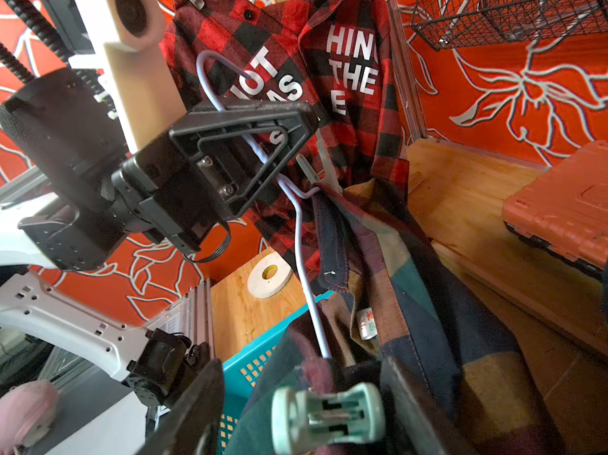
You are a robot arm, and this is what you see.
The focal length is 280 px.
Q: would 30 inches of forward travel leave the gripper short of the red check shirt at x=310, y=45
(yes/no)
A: no
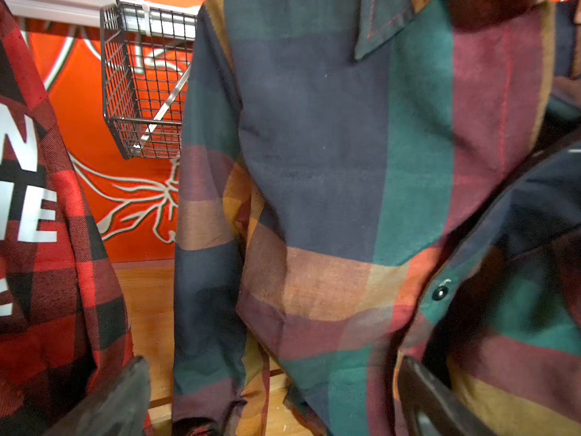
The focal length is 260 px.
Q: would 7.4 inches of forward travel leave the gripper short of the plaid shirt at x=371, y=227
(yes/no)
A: no
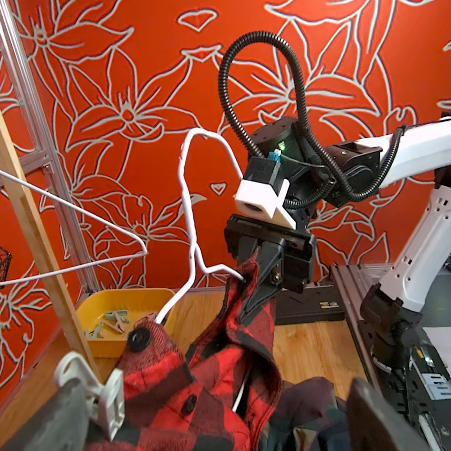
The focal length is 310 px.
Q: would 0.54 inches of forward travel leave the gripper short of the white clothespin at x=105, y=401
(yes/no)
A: yes
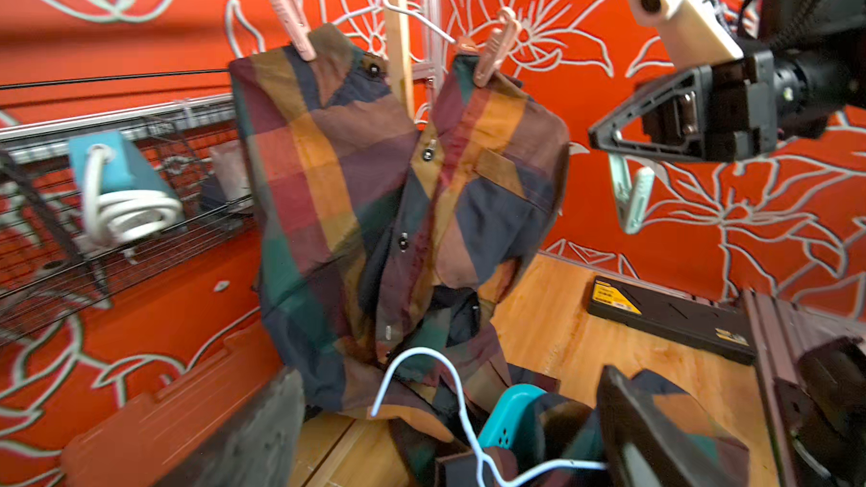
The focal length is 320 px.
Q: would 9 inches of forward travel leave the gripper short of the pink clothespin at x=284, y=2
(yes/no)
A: yes
